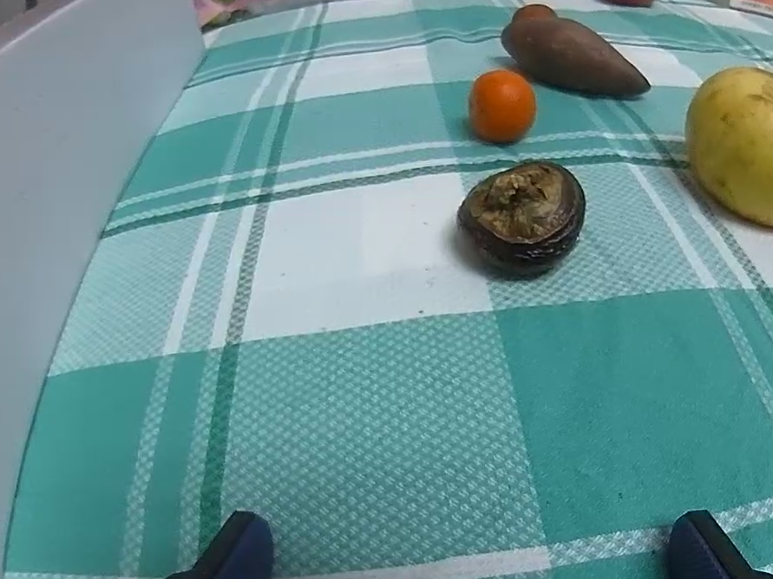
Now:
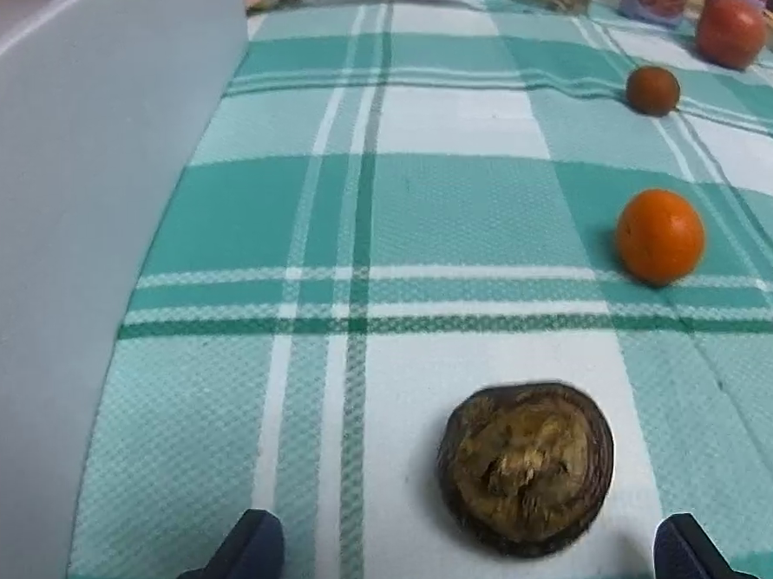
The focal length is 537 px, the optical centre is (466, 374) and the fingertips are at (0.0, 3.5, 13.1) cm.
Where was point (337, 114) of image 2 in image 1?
[269, 83]
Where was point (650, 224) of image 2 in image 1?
[485, 94]
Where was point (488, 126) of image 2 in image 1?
[388, 71]
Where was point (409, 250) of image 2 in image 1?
[311, 150]
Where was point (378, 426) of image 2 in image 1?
[268, 250]
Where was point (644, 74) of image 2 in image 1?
[524, 11]
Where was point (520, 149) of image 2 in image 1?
[410, 80]
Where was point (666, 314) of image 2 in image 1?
[508, 159]
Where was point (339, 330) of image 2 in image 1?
[252, 202]
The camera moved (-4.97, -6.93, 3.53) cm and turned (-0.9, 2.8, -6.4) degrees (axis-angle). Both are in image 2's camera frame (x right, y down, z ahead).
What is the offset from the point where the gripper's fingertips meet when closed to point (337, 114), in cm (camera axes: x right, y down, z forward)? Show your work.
In image 1: (269, 83)
Lens distortion: too large to triangulate
Depth ~ 23.3 cm
Right of the camera ~ -6.3 cm
Down from the camera ~ -12.6 cm
From the fingertips = (right, down, depth) - fingertips = (-6.3, -12.6, 23.3) - (0.0, 3.5, 13.1) = (-6.3, -16.1, 10.2) cm
Between the fingers? no
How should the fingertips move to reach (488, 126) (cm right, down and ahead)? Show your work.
In image 1: (388, 71)
Lens distortion: too large to triangulate
Depth ~ 23.6 cm
Right of the camera ~ 1.1 cm
Down from the camera ~ -11.8 cm
From the fingertips = (right, down, depth) - fingertips = (1.1, -11.8, 23.6) - (0.0, 3.5, 13.1) = (1.1, -15.3, 10.5) cm
Between the fingers? no
